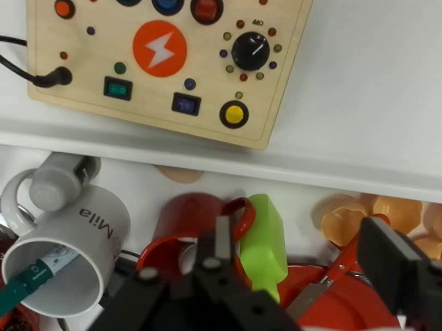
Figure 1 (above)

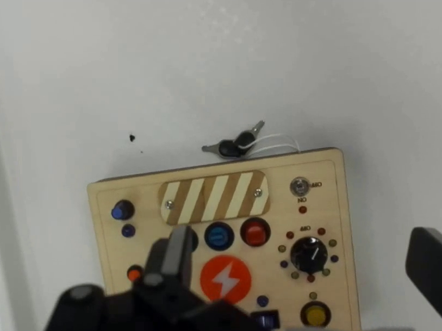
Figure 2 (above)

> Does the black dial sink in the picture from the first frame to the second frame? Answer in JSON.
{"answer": "yes"}
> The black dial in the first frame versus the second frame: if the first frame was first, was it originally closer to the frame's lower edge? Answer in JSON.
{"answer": "no"}
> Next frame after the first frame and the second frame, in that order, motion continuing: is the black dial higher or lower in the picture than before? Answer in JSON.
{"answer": "lower"}
